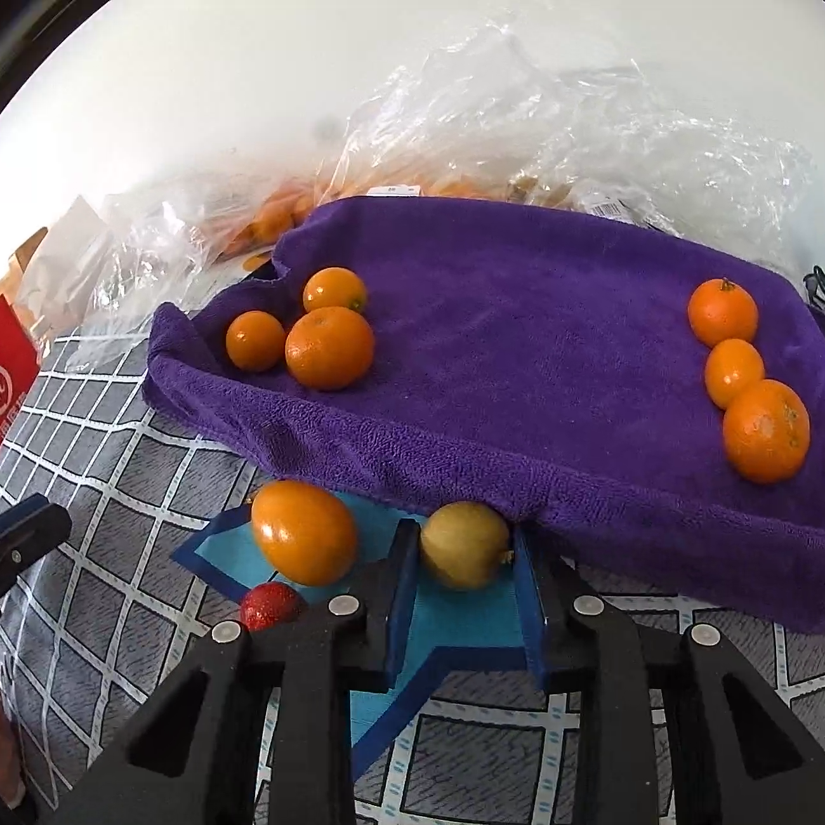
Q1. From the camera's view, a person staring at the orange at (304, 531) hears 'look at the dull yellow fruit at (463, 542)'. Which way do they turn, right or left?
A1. right

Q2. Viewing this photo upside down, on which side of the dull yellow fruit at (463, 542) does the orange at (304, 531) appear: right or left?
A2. right

